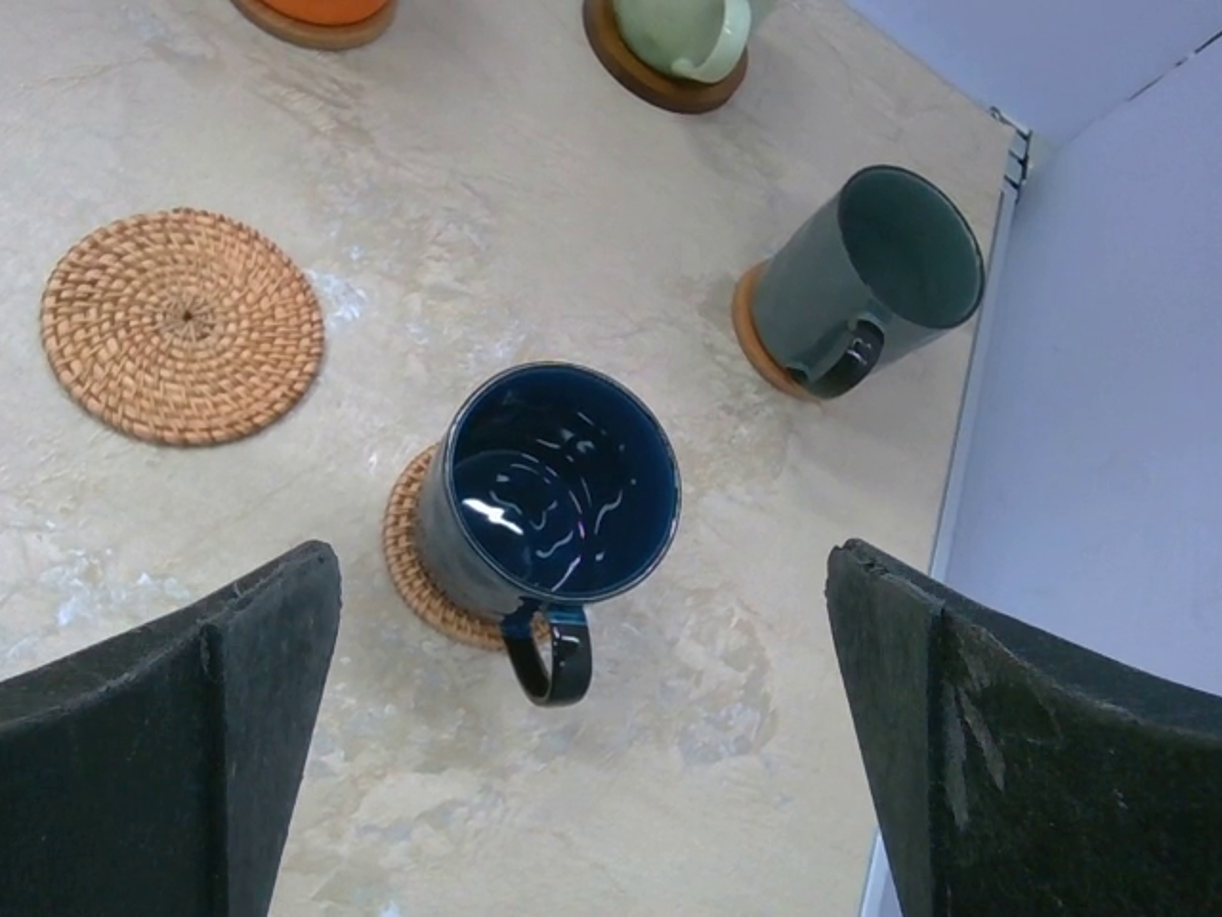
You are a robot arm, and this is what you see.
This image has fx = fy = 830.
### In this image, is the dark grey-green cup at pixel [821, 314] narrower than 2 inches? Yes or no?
No.

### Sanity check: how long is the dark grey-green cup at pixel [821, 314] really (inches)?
It measures roughly 4.5 inches.

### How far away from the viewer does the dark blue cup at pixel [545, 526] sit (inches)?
Depth: 14.7 inches.

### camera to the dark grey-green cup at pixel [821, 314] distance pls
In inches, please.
The dark grey-green cup at pixel [821, 314] sits about 16.0 inches away.

